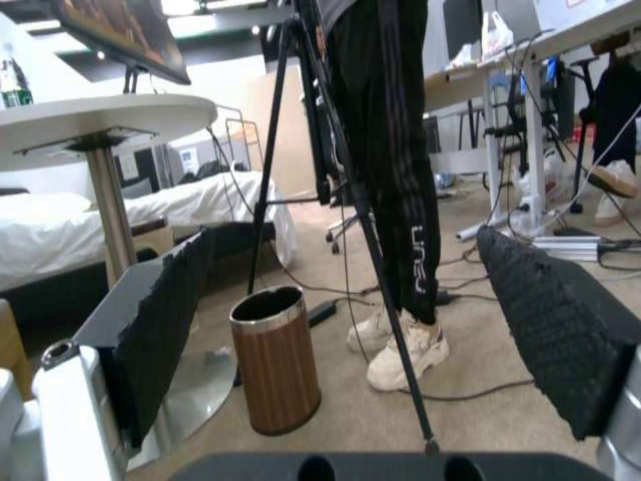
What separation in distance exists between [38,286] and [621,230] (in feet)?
9.588

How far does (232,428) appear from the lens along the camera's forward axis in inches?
36.85

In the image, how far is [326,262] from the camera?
6.666 ft

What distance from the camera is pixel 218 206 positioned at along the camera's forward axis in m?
1.990

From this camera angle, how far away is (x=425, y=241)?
85.9 cm

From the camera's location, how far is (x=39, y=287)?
1.858 m

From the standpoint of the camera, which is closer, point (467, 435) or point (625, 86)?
point (467, 435)

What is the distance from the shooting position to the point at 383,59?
0.795 metres

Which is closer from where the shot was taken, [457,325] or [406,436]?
[406,436]

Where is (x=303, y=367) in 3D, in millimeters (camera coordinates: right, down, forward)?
(-45, 259, 872)

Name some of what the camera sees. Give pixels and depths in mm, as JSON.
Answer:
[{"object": "brown wood-grain bin", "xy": [276, 358], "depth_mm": 831}]

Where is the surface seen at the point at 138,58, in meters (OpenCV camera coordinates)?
(-0.498, -0.370, 0.887)

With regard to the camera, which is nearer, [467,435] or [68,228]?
[467,435]

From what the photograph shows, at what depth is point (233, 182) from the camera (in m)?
2.020

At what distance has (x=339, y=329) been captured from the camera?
4.176ft

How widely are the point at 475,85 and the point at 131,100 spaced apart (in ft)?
5.672

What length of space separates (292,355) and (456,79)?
1.467 meters

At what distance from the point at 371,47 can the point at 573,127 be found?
1.776 metres
